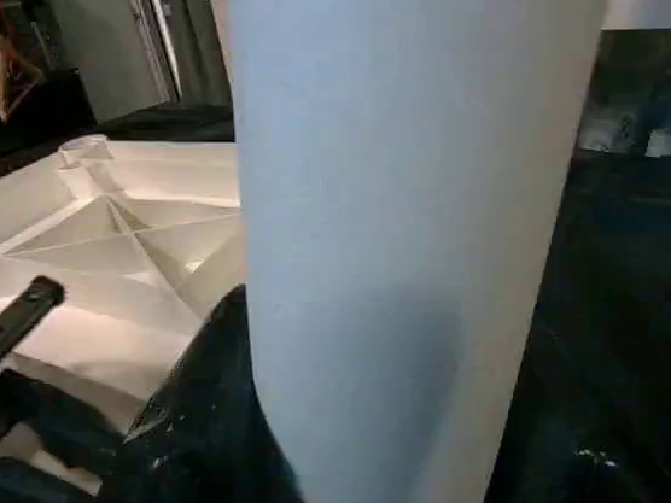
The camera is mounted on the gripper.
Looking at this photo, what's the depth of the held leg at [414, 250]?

It's about 49 mm away.

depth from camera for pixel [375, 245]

Roughly 50 mm.

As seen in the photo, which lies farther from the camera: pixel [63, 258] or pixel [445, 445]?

Pixel [63, 258] is further away.

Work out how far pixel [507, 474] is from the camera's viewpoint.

The camera is 70 mm from pixel [507, 474].

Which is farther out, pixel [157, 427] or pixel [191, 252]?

The more distant is pixel [191, 252].

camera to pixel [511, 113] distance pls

Roughly 45 mm from the viewpoint.

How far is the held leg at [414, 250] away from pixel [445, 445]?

Estimated: 29 mm.

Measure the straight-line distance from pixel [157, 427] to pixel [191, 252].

I'd say 315 mm.

